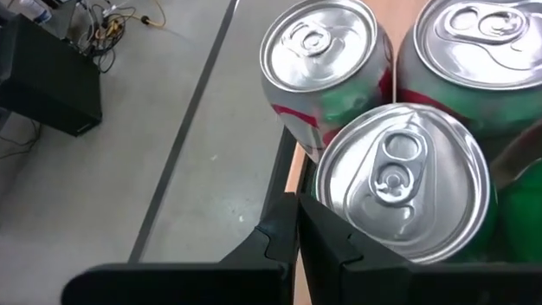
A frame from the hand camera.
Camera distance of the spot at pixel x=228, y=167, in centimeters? 147.4
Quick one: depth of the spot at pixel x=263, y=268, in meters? 0.034
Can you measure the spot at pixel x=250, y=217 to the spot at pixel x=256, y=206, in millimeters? 60
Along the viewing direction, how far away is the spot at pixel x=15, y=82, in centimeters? 152.5
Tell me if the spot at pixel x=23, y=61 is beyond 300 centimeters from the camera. No
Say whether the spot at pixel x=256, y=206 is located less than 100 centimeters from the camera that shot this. No
